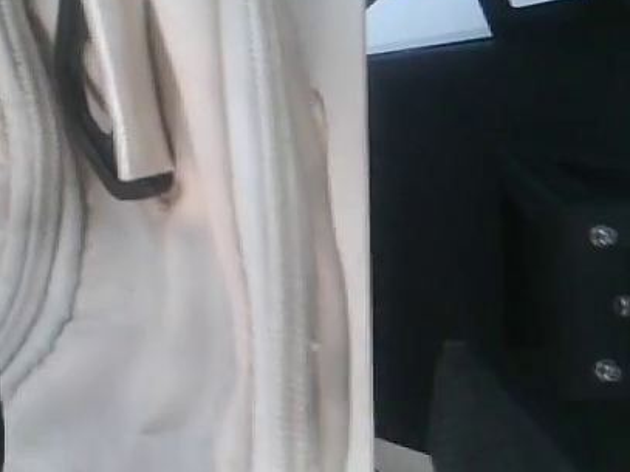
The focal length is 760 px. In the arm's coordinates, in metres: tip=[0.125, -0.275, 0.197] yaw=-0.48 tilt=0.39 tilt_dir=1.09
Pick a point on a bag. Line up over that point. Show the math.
Bag: at (19, 118)
Spot straight below the gripper: (216, 370)
Error right in the picture ≈ -0.044 m
Error up in the picture ≈ 0.050 m
Picture right, in the arm's axes = (cos(yaw), sin(yaw)) = (cos(-0.48), sin(-0.48)) = (0.887, -0.462)
Picture up, in the arm's axes = (-sin(yaw), cos(yaw)) = (0.462, 0.887)
Move = error right * picture right + error up * picture up = -0.044 * (0.887, -0.462) + 0.050 * (0.462, 0.887) = (-0.016, 0.065) m
Target = tip + move = (0.125, -0.275) + (-0.016, 0.065) = (0.109, -0.210) m
Length of the move = sqrt((-0.016)^2 + 0.065^2) = 0.067 m
Lined up before moving (within 0.02 m)? 0.067 >= 0.02, so no
